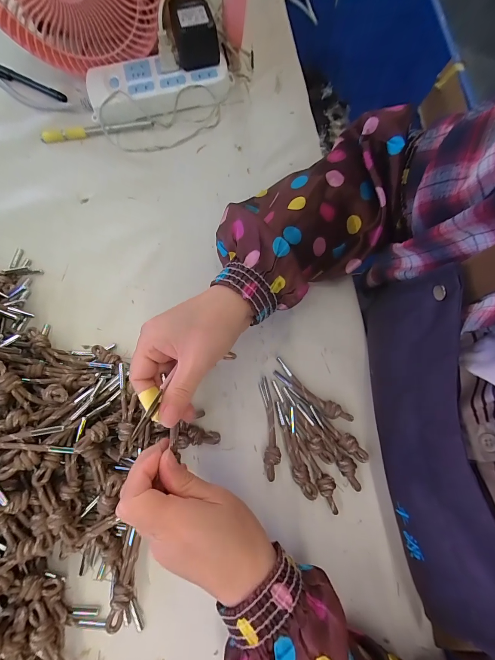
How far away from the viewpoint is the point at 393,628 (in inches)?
9.78

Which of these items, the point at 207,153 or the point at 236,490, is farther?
the point at 207,153

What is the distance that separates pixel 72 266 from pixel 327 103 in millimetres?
1076

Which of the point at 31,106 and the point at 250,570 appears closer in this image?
the point at 250,570

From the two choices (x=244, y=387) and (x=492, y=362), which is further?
(x=244, y=387)

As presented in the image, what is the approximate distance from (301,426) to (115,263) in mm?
276

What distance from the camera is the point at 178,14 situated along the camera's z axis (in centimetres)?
36.3

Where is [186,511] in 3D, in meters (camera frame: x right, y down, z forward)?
(-0.040, 0.119, 0.192)

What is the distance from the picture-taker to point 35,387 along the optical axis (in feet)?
0.927

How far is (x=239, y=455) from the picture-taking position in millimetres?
285

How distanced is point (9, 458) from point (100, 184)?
32.0 centimetres

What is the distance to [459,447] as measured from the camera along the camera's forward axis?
0.179 metres

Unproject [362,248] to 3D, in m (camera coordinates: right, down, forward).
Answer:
(0.116, -0.082, 0.295)

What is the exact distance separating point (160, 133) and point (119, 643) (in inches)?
21.47

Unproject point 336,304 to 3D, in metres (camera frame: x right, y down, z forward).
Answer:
(0.094, -0.027, 0.311)

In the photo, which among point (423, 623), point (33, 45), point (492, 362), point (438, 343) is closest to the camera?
point (492, 362)

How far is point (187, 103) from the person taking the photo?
0.399 m

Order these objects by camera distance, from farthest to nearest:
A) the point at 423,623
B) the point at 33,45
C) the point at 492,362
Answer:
1. the point at 33,45
2. the point at 423,623
3. the point at 492,362

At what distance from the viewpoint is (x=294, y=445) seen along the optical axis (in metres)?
0.277

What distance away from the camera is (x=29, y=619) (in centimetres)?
23.1

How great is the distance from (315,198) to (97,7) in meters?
0.382

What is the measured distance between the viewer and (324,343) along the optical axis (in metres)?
0.313

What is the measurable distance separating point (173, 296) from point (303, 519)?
0.851 ft
